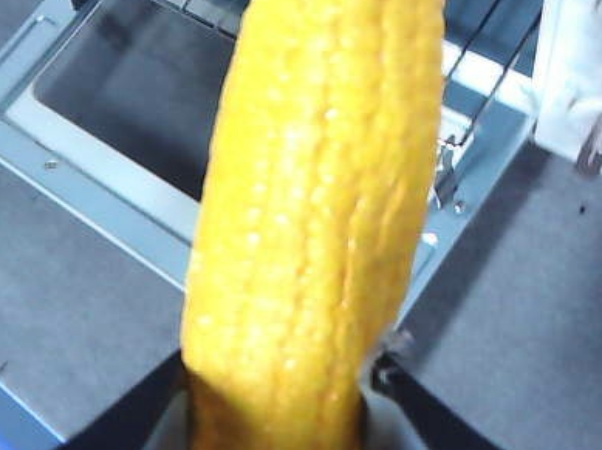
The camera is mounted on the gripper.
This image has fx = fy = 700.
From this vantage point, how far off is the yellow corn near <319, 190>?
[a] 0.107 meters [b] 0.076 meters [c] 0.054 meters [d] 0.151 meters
a
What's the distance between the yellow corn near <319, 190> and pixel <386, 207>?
0.011 meters
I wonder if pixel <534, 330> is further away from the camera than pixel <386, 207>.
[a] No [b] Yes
b
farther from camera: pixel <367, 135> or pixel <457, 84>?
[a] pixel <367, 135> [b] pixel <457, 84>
b
